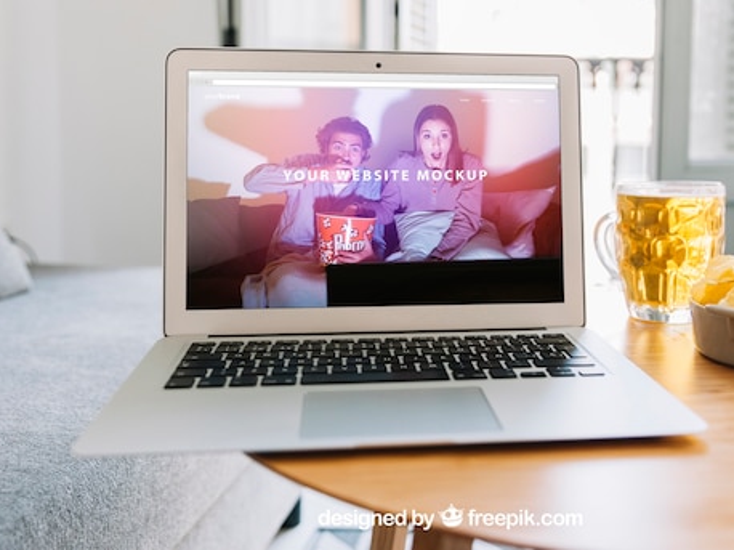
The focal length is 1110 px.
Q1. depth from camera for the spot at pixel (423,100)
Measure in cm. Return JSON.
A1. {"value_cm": 91.1}

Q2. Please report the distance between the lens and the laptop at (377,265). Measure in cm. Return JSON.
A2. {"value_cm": 88.6}

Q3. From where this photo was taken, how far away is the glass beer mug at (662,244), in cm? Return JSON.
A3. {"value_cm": 93.8}

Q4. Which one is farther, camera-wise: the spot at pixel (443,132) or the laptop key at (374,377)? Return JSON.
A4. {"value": "spot at pixel (443,132)"}

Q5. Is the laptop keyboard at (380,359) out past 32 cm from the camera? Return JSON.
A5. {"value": true}

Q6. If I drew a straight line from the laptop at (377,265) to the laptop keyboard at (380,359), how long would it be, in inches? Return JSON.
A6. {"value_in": 4.5}

